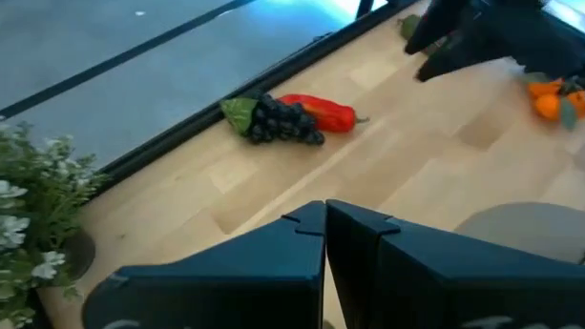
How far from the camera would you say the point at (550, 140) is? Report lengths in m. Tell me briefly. I'd say 0.468 m.
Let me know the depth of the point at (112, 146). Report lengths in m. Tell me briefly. Roughly 1.352 m from the viewpoint.
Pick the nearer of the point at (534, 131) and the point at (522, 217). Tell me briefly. Looks like the point at (522, 217).
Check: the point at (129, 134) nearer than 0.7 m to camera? No.
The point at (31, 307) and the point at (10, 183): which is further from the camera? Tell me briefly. I'd go with the point at (31, 307).
